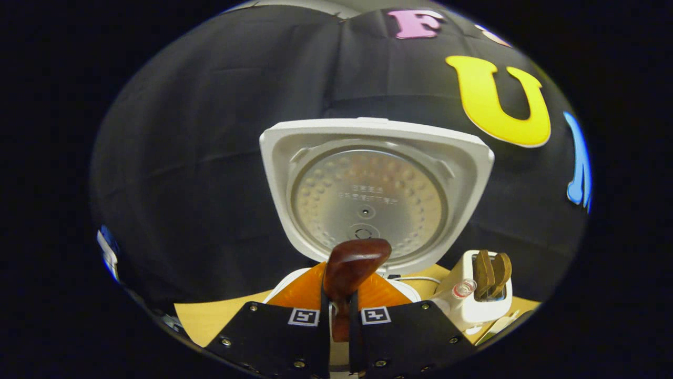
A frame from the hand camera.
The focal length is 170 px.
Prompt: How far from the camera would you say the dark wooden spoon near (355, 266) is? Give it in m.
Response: About 0.077m.

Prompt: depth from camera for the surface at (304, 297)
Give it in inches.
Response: I'd estimate 3.3in.

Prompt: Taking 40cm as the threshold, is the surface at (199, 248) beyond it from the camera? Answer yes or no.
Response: yes

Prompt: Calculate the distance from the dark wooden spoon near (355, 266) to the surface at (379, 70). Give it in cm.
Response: Roughly 67.9cm.

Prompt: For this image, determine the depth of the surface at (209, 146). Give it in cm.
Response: Roughly 53.2cm from the viewpoint.

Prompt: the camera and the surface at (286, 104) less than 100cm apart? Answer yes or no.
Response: yes

